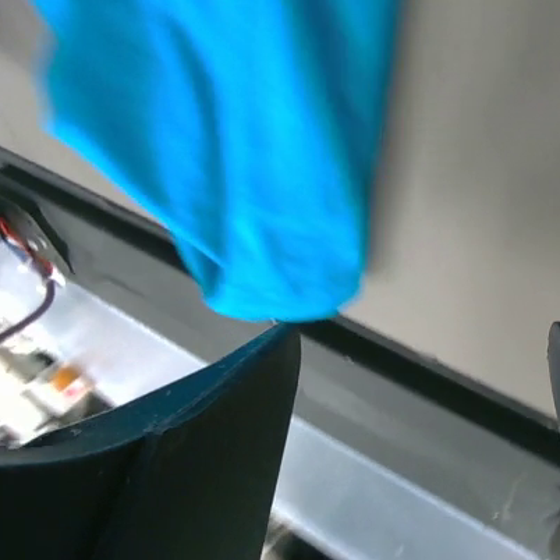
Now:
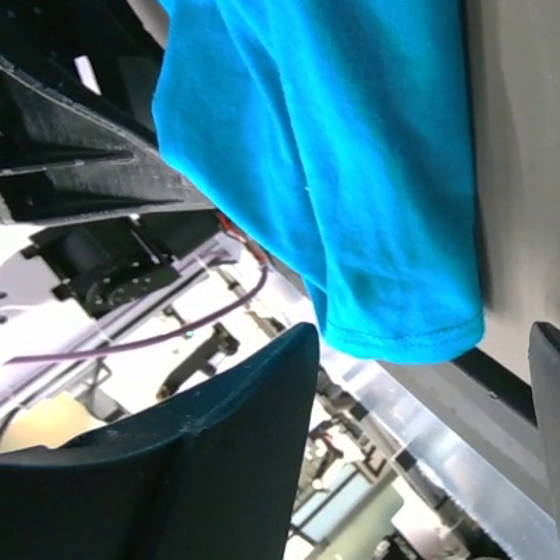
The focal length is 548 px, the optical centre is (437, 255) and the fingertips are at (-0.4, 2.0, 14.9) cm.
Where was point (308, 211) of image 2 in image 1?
[213, 182]
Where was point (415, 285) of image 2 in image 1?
[328, 238]
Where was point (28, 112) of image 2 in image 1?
out of view
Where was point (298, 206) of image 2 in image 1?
[203, 178]
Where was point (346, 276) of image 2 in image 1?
[257, 235]
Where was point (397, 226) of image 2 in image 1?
[324, 185]
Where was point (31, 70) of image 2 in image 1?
out of view
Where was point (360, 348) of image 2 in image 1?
[254, 307]
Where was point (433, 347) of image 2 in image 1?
[328, 303]
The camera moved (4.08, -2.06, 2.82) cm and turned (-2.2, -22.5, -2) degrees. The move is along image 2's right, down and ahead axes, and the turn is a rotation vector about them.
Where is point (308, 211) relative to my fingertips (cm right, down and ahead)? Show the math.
In image 1: (213, 182)
Lens distortion: small
Corrected for the turn = (213, 182) rotated by (2.2, 22.5, 2) degrees = (442, 163)
Shift in x = 442 - 308 = 134 px
Pixels from centre = 442 - 437 = 5 px
Depth = (focal length · move right - pixels from centre · move ahead) / shift = (548 · 4.08 - 5 · 2.82) / 134 = (2235.84 - 14.1) / 134 = 2221.74 / 134 = 16.6 cm
Right of the camera = (x - centre x) · depth / focal length = (308 - 437) · 16.6 / 548 = -3.9 cm
Down from the camera = (y - centre y) · depth / focal length = (211 - 255) · 16.6 / 548 = -1.3 cm
Offset = (right, down, depth) - fingertips = (-3.9, -1.3, 16.6) - (-0.4, 2.0, 14.9) = (-3.5, -3.3, 1.7) cm
Is that point where the fingertips would close? no
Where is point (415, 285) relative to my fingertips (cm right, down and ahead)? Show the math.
In image 1: (328, 238)
Lens distortion: small
Corrected for the turn = (328, 238) rotated by (2.2, 22.5, 2) degrees = (547, 217)
Shift in x = 547 - 415 = 132 px
Pixels from centre = 547 - 437 = 110 px
Depth = (focal length · move right - pixels from centre · move ahead) / shift = (548 · 4.08 - 110 · 2.82) / 132 = (2235.84 - 310.2) / 132 = 1925.64 / 132 = 14.6 cm
Right of the camera = (x - centre x) · depth / focal length = (415 - 437) · 14.6 / 548 = -0.6 cm
Down from the camera = (y - centre y) · depth / focal length = (285 - 255) · 14.6 / 548 = 0.8 cm
Offset = (right, down, depth) - fingertips = (-0.6, 0.8, 14.6) - (-0.4, 2.0, 14.9) = (-0.2, -1.2, -0.3) cm
Is that point where the fingertips would close? maybe
